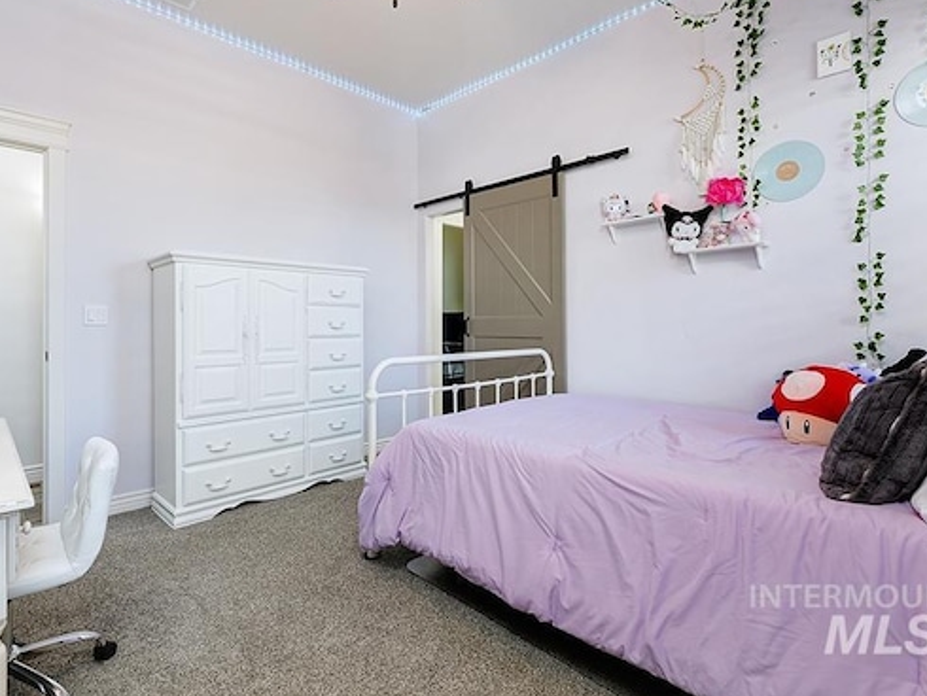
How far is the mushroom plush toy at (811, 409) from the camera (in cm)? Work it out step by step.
Endpoints: (773, 387), (865, 387)
Real size ≈ 32.0 cm
Size in the image = 865 - 773 = 92 px
Focal length ≈ 490 px
Distance from the camera = focal length × real size / size in the image = 490 × 32.0 / 92 = 170.4 cm
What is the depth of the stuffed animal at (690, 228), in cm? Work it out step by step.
Endpoints: (661, 210), (713, 210)
Real size ≈ 27.9 cm
Size in the image = 713 - 661 = 52 px
Distance from the camera = focal length × real size / size in the image = 490 × 27.9 / 52 = 262.9 cm
